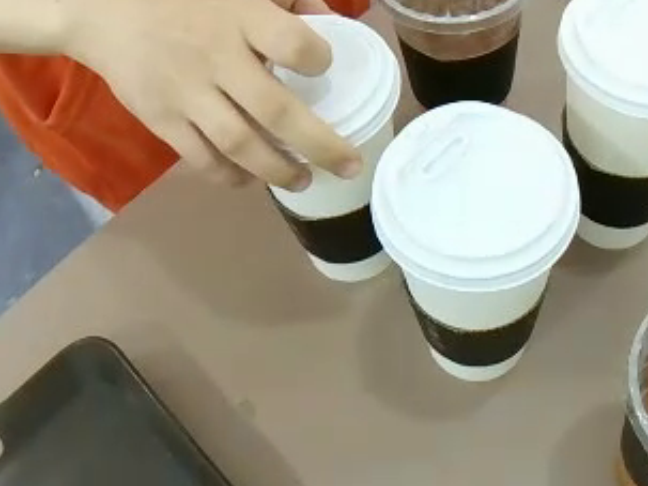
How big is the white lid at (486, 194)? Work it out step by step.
Actual span ≈ 8.8 cm
Opposite edges: (373, 194), (578, 194)
Apparent span = 578 − 373 = 205 px
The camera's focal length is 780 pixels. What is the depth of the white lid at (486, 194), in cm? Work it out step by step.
Depth = focal length × actual span ÷ apparent span = 780 × 8.8 ÷ 205 = 33.5 cm
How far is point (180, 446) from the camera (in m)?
0.456
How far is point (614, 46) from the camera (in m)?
0.342
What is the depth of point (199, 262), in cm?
52.6
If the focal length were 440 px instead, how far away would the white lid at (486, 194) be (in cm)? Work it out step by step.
Depth = focal length × actual span ÷ apparent span = 440 × 8.8 ÷ 205 = 18.9 cm
